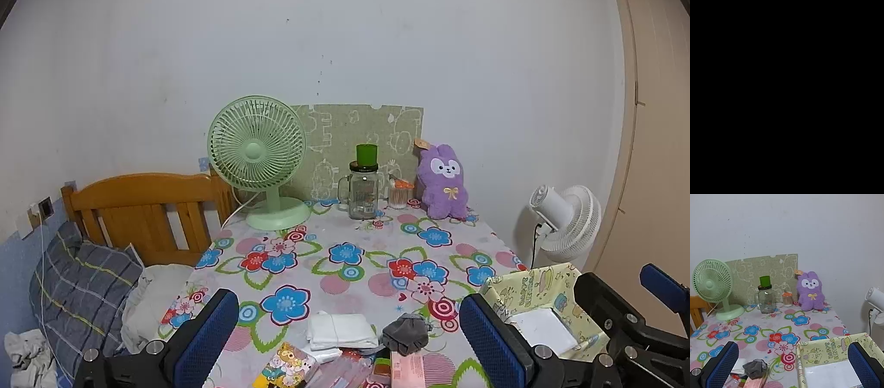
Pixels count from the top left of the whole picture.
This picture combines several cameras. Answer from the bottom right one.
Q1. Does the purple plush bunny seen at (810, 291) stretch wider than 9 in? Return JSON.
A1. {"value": false}

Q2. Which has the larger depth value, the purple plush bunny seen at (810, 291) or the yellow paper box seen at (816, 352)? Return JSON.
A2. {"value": "purple plush bunny"}

